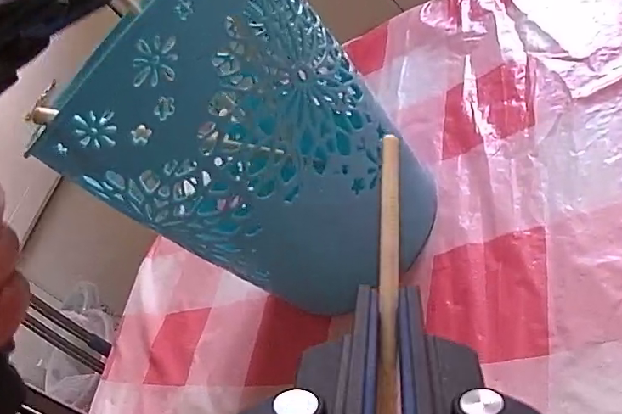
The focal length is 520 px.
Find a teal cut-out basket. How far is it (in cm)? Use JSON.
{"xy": [221, 118], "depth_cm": 16.8}
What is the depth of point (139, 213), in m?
0.186
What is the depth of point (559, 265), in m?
0.191
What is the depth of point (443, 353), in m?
0.097
